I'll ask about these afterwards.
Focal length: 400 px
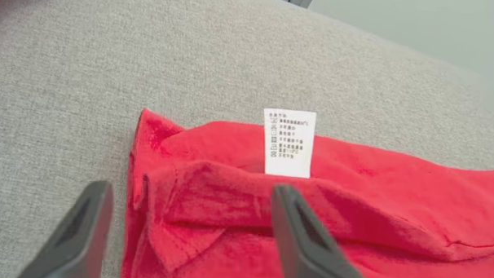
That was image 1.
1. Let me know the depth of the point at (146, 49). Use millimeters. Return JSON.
{"value_mm": 278}
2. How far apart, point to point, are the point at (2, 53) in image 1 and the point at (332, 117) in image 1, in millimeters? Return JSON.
{"value_mm": 231}
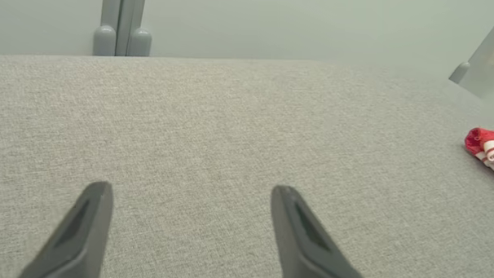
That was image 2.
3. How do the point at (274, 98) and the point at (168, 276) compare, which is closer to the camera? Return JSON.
{"value": "point at (168, 276)"}
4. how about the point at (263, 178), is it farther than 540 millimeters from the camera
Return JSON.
{"value": false}
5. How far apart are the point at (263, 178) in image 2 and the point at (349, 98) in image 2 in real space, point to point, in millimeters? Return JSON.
{"value_mm": 208}
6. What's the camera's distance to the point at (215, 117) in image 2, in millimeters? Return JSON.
{"value_mm": 336}
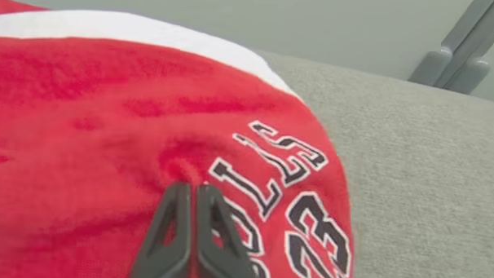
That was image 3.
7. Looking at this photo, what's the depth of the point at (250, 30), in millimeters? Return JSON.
{"value_mm": 667}
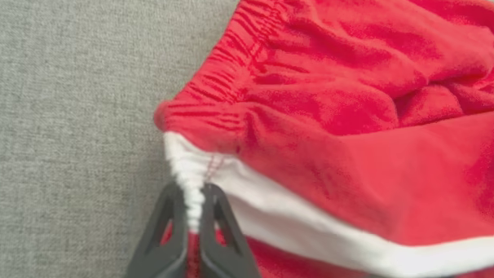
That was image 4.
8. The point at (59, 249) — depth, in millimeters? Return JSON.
{"value_mm": 115}
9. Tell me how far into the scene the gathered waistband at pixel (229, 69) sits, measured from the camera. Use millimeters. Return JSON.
{"value_mm": 158}
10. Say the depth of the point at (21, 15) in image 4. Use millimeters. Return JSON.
{"value_mm": 160}
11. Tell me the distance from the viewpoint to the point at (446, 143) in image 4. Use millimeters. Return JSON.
{"value_mm": 148}
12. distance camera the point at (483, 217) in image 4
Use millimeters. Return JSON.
{"value_mm": 134}
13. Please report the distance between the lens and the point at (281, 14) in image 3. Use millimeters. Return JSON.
{"value_mm": 648}
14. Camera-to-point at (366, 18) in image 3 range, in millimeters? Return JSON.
{"value_mm": 659}
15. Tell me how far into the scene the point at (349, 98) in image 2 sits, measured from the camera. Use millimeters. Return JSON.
{"value_mm": 459}
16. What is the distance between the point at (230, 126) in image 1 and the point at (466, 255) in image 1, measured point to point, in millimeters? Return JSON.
{"value_mm": 171}
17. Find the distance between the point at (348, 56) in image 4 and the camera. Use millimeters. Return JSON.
{"value_mm": 173}
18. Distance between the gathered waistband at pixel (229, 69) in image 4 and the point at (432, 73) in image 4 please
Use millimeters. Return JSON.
{"value_mm": 91}
